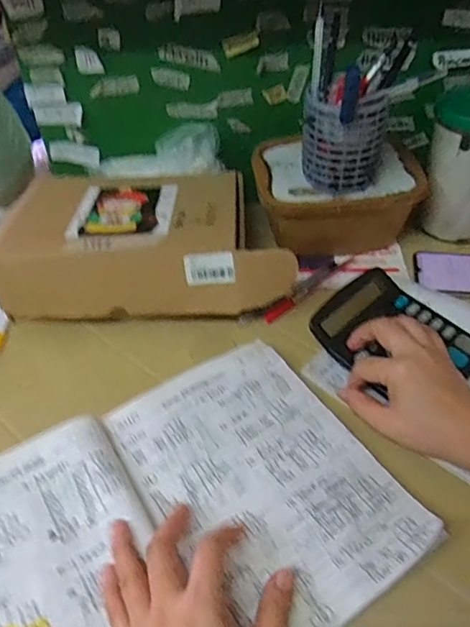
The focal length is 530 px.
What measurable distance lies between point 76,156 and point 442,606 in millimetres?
694

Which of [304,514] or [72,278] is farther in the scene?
[72,278]

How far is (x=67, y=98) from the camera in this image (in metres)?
0.709

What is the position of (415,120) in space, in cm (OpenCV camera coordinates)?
(24.0, -25.6, 70.3)

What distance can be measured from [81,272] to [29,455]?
7.47 inches

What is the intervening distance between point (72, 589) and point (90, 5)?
617 mm

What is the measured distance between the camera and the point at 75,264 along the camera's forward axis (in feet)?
1.793

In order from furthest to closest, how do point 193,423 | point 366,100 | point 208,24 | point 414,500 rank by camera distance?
point 208,24 → point 366,100 → point 193,423 → point 414,500

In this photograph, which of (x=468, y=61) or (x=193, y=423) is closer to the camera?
(x=193, y=423)

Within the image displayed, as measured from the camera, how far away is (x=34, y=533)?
41.5 cm

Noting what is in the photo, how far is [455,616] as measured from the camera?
0.373 m

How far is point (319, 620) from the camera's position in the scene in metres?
0.366

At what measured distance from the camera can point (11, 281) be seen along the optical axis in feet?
1.831

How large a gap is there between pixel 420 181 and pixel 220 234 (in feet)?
0.803

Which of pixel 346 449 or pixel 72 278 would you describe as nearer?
pixel 346 449

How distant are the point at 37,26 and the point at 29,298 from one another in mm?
345

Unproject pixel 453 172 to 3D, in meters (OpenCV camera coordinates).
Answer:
(0.251, -0.161, 0.608)

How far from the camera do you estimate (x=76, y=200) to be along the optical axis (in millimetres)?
639

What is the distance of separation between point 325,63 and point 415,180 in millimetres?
167

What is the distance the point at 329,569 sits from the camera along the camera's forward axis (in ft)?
1.278

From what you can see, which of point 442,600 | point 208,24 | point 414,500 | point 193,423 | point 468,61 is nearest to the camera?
point 442,600

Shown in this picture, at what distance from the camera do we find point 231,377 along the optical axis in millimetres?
510

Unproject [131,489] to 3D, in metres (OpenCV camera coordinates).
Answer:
(-0.084, 0.143, 0.435)
